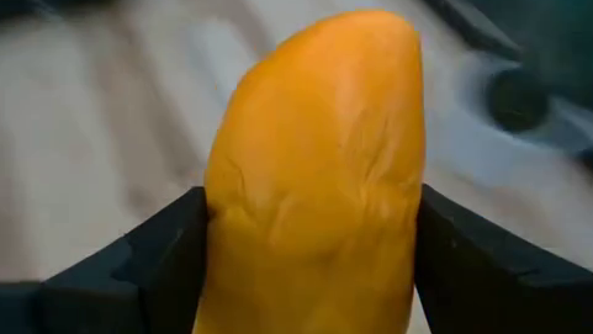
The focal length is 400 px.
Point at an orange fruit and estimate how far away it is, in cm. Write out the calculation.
Location: (312, 184)
Edges: (205, 176), (420, 195)
Size in the image = sqrt((420 - 205)^2 + (195 - 176)^2) = 216 px
True size: about 5.1 cm
Distance from the camera = focal length * true size / size in the image = 400 * 5.1 / 216 = 9.4 cm
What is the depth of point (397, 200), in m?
0.089
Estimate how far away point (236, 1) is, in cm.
50.7
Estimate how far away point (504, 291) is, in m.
0.062
